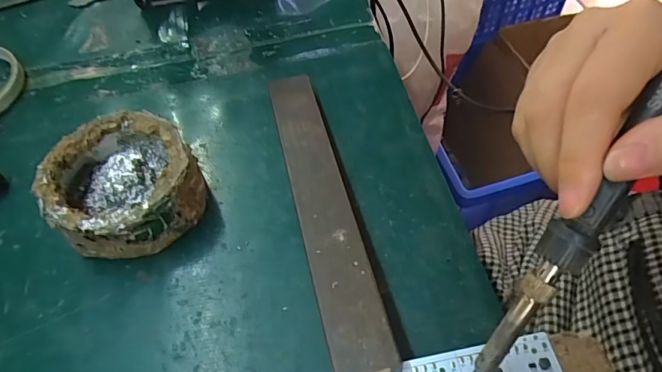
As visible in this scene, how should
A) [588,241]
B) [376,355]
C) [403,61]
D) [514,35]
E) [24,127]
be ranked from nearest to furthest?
[588,241], [376,355], [24,127], [403,61], [514,35]

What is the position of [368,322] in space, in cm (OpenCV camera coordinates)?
(1.7, 6.2, 20.5)

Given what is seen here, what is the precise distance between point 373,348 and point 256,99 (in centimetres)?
20.9

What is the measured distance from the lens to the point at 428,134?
863 millimetres

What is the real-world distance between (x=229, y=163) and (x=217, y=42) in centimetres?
12.5

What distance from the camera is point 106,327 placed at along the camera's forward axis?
0.245 m

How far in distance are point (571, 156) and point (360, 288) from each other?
0.352 ft

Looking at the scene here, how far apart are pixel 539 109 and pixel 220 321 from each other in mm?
186

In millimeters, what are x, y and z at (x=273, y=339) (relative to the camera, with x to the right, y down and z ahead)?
(-30, 80, 236)

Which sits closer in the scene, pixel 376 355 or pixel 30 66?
pixel 376 355

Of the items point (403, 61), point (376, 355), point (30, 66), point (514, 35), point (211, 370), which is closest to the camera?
point (376, 355)

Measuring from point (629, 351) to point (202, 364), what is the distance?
242 mm

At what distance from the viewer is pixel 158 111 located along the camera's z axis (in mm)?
335

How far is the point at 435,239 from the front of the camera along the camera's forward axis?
0.260 metres

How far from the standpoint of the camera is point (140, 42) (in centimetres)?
37.7

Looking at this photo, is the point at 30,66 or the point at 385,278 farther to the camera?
the point at 30,66

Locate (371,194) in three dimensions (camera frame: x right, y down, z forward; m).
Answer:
(0.025, 0.005, 0.281)

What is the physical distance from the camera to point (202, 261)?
0.263 meters

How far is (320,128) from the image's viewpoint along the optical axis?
11.35 inches

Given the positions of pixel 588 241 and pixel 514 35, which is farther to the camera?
pixel 514 35

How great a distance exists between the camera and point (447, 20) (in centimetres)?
71.0

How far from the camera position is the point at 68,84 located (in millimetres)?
353

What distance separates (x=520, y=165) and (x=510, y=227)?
0.707m
